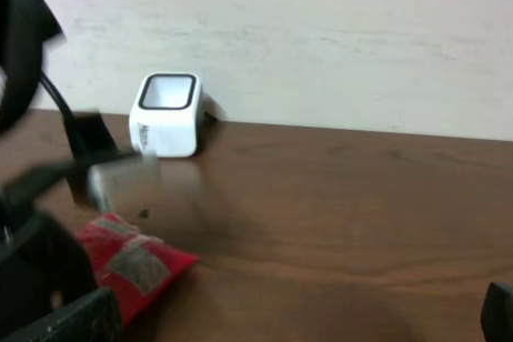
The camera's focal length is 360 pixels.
Input: For the next grasp on the packet at column 133, row 265, shift left or shift right?
Output: Left
Input: how much further does the gripper need to advance to be level with the packet at column 133, row 265
Output: 6.4 inches
